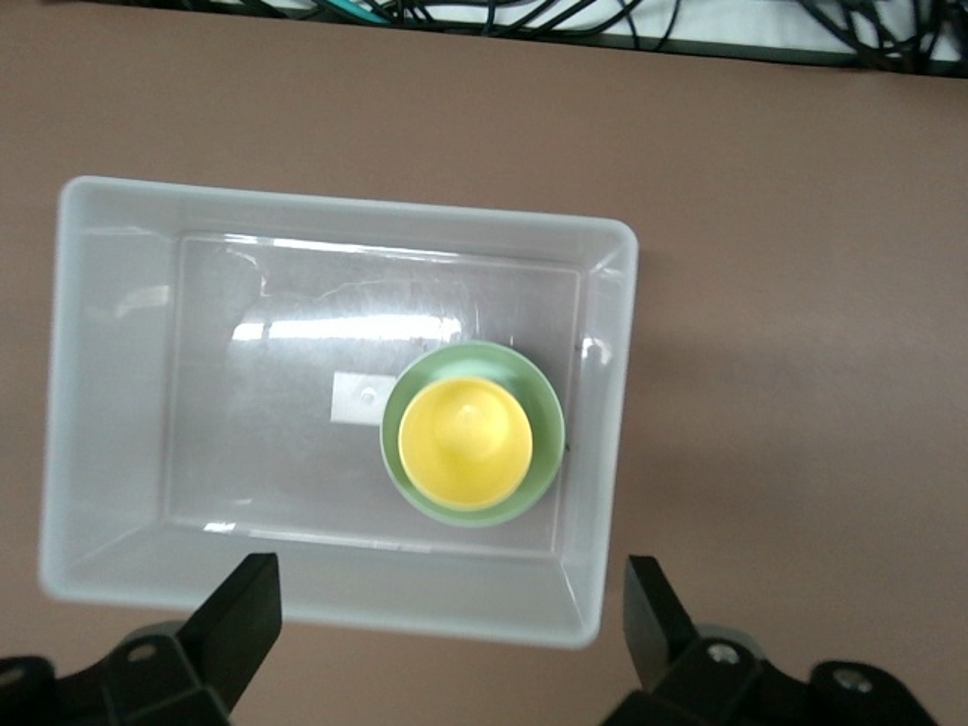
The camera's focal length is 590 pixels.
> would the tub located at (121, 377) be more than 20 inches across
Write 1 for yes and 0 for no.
0
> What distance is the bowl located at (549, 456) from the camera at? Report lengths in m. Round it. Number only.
0.37
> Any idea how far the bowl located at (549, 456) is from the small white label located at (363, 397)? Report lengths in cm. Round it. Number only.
14
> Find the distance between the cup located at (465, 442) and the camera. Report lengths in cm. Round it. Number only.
34
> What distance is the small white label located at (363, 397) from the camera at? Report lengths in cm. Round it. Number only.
43
